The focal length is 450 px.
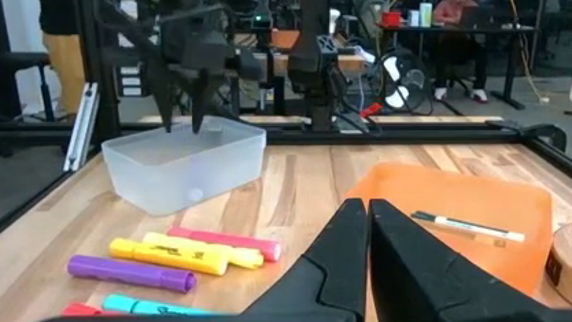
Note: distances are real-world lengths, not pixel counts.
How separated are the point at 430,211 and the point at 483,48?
413.9 cm

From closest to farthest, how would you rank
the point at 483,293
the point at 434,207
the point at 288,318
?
the point at 288,318 < the point at 483,293 < the point at 434,207

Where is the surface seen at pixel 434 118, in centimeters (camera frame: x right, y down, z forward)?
(30.8, -8.8, 89.7)

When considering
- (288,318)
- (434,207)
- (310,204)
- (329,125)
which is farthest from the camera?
(329,125)

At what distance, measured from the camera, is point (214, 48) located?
19.22 inches

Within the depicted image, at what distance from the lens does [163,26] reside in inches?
19.59

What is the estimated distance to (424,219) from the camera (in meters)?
0.480

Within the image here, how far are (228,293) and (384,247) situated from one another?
1.110ft

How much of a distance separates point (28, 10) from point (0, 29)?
0.275 m

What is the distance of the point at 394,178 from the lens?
19.85 inches

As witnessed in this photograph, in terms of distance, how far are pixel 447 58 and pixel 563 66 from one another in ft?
4.424

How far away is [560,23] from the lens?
4137 millimetres

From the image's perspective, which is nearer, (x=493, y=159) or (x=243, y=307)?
(x=243, y=307)

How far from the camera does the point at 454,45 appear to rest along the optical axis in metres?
4.101

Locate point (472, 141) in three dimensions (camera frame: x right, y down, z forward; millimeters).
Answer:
(336, -34, 769)

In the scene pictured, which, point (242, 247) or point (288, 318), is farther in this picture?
point (242, 247)

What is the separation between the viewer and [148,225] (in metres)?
0.520

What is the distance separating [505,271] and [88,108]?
0.634 metres

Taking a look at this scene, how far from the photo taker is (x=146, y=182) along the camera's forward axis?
52.4cm

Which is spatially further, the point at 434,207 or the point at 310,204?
the point at 310,204

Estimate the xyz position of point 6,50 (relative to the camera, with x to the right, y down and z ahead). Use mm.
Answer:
(-1995, -801, 3384)

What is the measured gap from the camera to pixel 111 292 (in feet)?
1.334

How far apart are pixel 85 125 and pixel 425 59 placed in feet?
12.877
